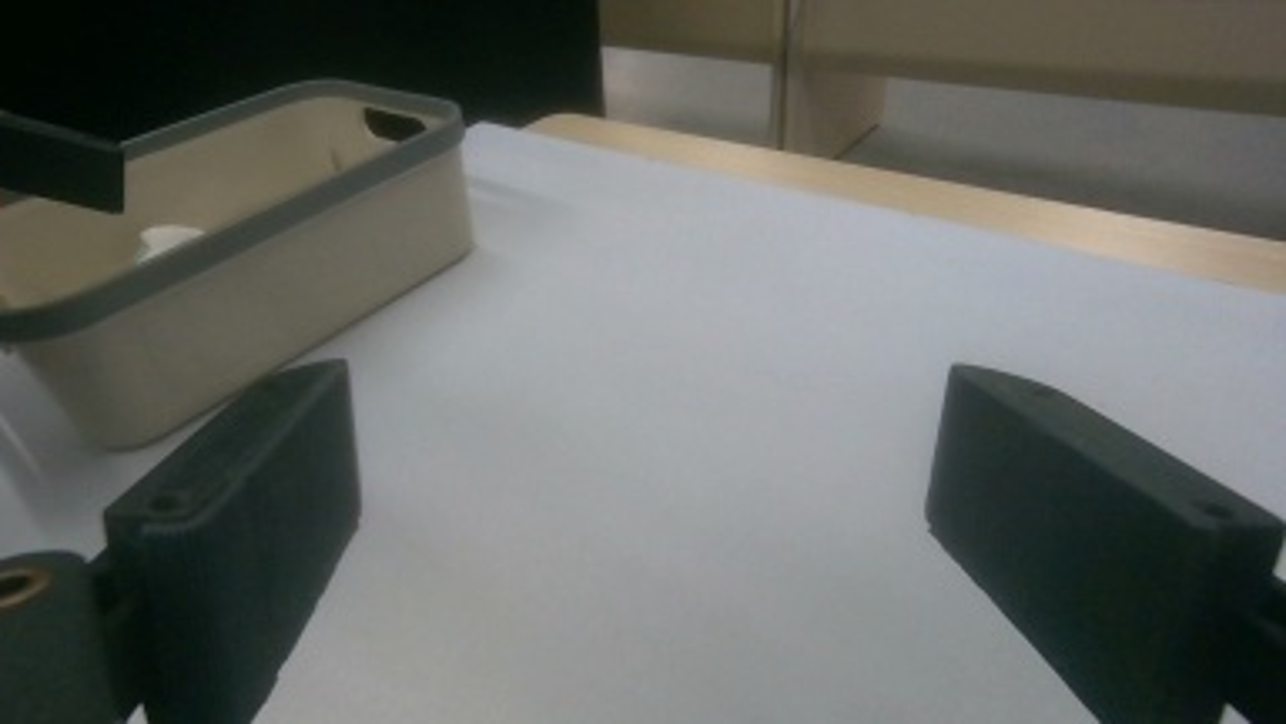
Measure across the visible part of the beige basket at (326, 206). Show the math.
Real size: about 24.3 cm
Opposite edges: (17, 354), (461, 126)
Size in the image = sqrt((461 - 17)^2 + (354 - 126)^2) = 499 px
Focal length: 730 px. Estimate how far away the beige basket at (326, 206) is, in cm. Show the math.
Distance = focal length * real size / size in the image = 730 * 24.3 / 499 = 35.5 cm
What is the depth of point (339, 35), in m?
1.10
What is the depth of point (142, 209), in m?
0.48
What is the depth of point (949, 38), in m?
1.46
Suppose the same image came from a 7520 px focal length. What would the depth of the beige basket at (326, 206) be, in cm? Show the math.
Distance = focal length * real size / size in the image = 7520 * 24.3 / 499 = 366.2 cm
